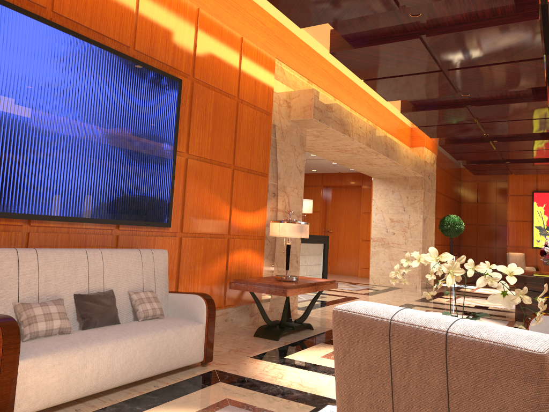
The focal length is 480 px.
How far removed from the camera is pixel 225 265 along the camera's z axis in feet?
17.7

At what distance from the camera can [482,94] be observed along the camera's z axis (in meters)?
7.13

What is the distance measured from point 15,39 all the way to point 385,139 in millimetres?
7161

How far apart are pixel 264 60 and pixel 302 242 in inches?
201

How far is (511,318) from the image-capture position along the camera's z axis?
7585 mm

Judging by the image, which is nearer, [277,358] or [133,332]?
[133,332]

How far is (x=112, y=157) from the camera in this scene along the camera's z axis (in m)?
3.95

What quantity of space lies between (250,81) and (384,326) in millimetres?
4953

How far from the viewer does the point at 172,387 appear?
3.39 metres

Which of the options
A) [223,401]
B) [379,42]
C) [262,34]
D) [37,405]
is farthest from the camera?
[262,34]

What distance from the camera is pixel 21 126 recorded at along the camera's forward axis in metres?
3.29

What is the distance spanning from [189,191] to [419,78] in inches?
137

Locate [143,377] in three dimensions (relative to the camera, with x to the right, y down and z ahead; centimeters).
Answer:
(-92, 134, 334)

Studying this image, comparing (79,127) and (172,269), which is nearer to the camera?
(79,127)

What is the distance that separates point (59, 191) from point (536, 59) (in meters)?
5.22

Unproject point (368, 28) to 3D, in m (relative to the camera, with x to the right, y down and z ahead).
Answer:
(1.01, -1.70, 5.11)

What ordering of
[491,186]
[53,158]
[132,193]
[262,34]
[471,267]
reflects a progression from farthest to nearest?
1. [491,186]
2. [262,34]
3. [132,193]
4. [53,158]
5. [471,267]

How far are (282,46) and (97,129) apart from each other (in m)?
3.43

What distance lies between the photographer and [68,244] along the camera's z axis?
366 centimetres

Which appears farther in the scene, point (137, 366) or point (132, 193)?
point (132, 193)

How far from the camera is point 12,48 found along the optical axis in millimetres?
3232

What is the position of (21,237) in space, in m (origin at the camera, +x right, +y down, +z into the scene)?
(-1.78, 0.36, 3.34)

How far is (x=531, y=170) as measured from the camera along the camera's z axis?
13.2 meters
